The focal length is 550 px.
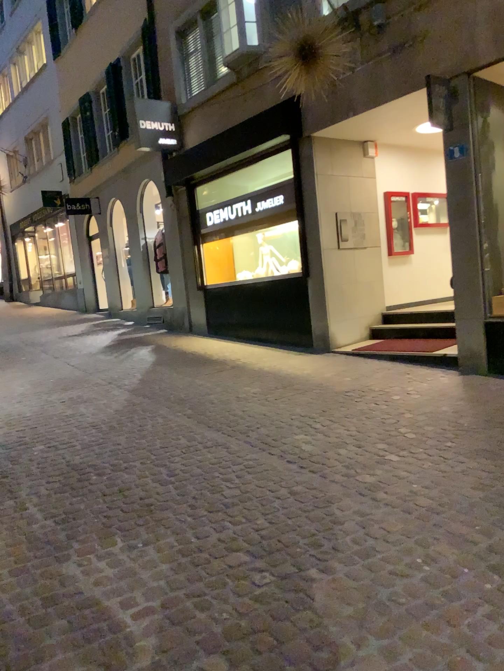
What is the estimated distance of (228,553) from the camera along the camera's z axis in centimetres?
266

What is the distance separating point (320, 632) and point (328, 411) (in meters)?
2.84

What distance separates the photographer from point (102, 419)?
196 inches

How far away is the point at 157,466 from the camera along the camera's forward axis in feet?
12.6

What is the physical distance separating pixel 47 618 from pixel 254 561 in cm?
91

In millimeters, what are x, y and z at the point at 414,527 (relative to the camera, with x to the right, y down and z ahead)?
(841, 1021, 2846)

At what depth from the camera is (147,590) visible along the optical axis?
94.3 inches

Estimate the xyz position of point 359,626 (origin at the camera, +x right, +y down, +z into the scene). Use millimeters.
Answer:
(414, 1136, 2109)

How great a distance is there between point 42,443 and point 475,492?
3.19 meters

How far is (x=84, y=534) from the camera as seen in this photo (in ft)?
9.55

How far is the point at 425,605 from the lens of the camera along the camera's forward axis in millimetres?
2225

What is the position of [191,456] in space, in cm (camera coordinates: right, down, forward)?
(-43, 93, 401)

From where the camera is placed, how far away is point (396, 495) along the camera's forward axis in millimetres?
3215

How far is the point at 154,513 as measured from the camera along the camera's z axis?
3117 millimetres

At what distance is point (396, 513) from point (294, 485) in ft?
2.24

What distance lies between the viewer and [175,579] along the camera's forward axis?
2461mm
